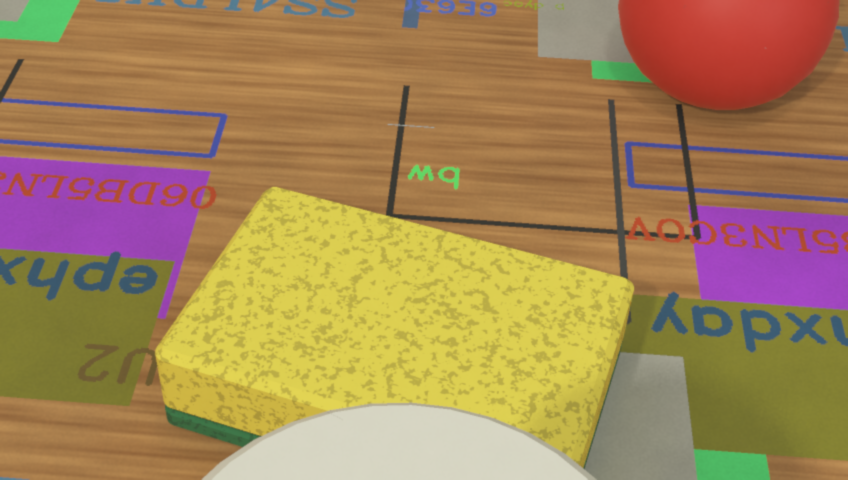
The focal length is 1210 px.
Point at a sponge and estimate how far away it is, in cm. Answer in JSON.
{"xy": [388, 327], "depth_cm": 29.2}
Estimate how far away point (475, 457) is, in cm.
13.7
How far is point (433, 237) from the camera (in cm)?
31.6
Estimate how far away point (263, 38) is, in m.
0.428
